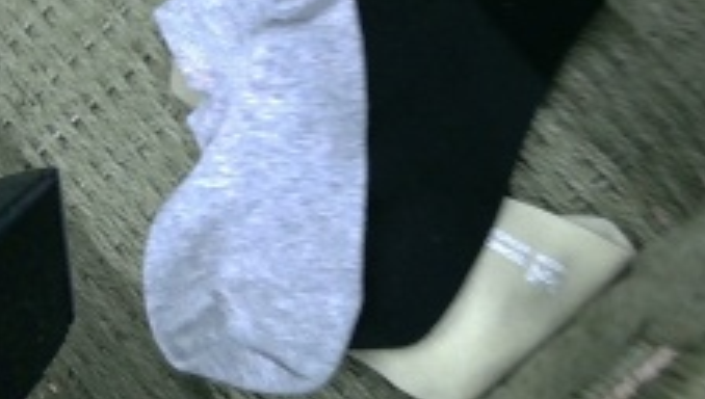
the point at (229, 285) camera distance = 227 mm
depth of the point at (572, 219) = 242 mm
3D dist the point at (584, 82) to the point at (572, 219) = 52 mm
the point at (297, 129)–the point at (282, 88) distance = 14 mm
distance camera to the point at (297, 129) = 219 mm
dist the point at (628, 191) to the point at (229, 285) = 146 mm
